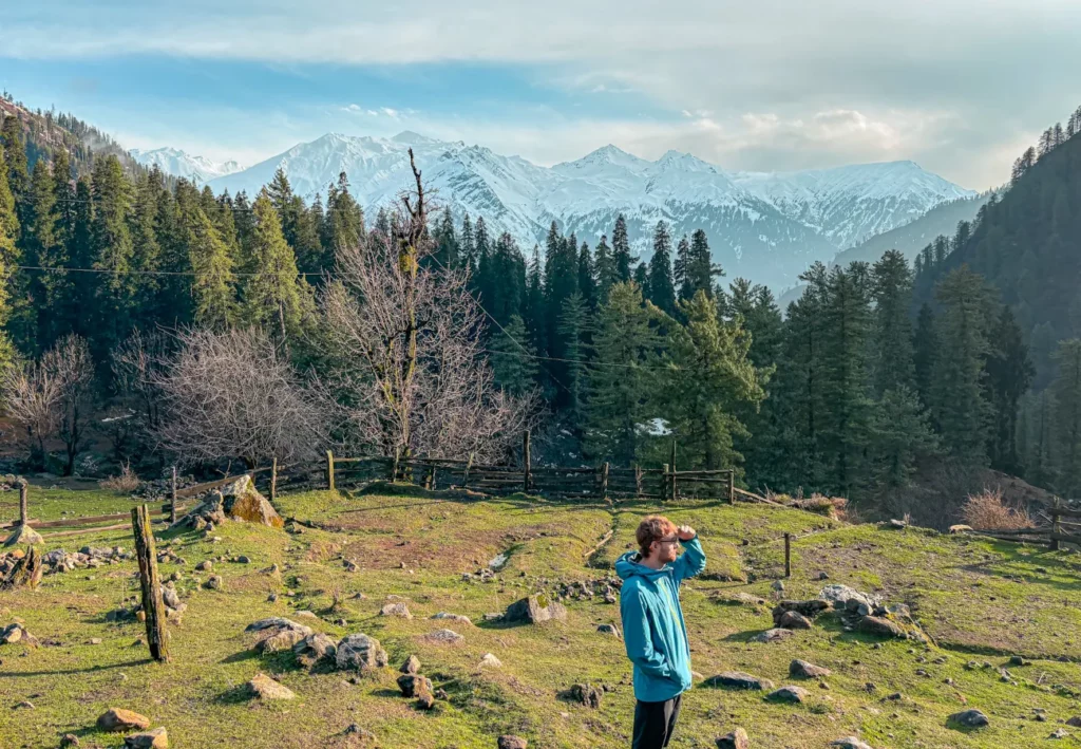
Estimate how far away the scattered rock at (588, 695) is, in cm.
845.3
